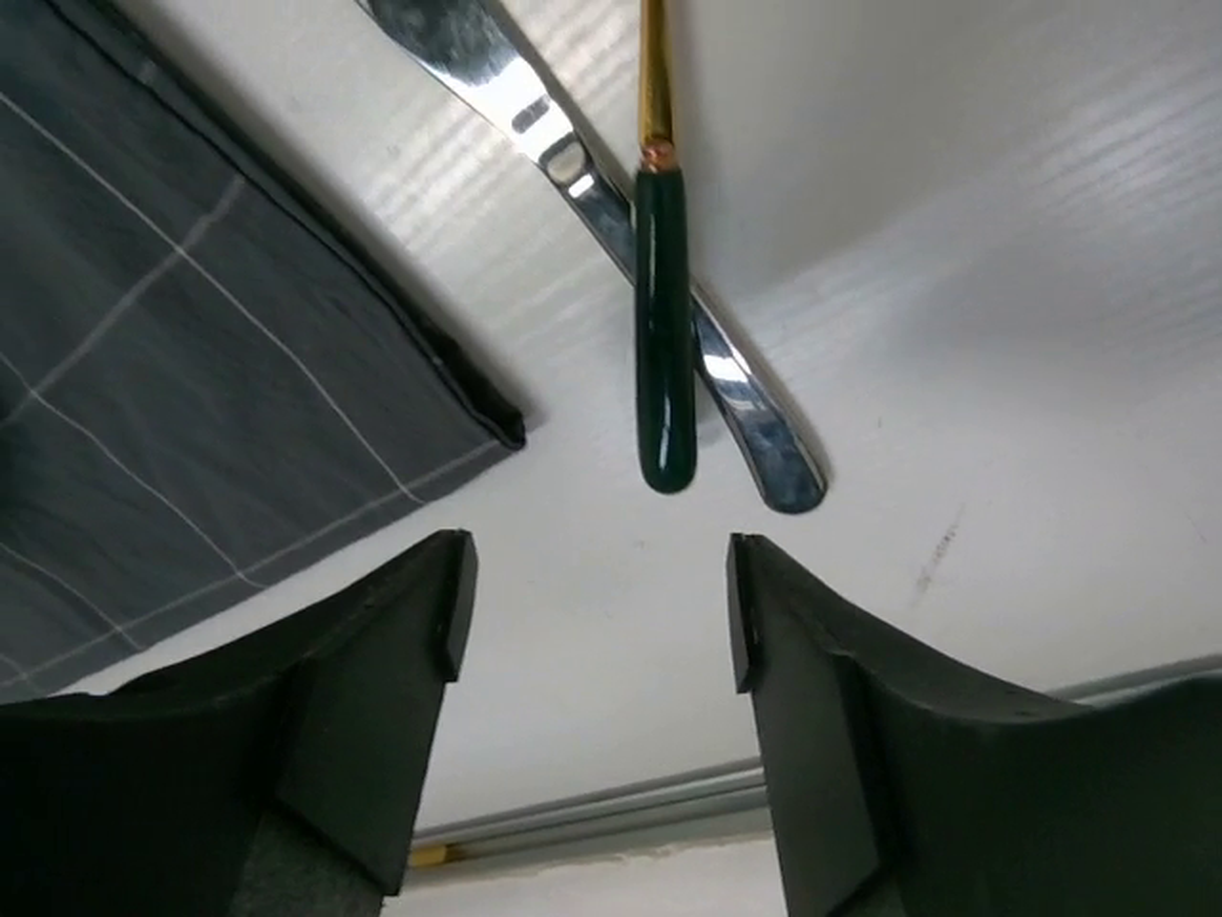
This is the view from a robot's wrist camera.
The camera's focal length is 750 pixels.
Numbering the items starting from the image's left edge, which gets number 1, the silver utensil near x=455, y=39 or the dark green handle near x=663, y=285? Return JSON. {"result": "the silver utensil"}
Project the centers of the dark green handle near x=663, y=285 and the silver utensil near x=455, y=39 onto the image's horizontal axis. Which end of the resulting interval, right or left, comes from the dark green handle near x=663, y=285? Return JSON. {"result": "right"}
